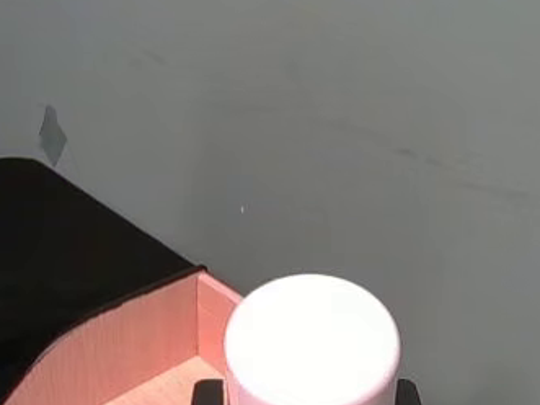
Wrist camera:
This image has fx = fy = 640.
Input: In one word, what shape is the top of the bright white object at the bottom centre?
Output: Round
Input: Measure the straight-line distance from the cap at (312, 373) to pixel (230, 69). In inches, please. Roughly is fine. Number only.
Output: 16
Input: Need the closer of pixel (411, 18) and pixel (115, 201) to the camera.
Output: pixel (411, 18)
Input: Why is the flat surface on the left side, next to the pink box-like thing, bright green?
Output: It's black, not green.
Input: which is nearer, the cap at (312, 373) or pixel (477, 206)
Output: cap at (312, 373)
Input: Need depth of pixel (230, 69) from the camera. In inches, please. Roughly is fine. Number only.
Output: 20
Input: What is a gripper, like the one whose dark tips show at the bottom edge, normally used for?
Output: It is used for grasping and holding objects so they can be moved.
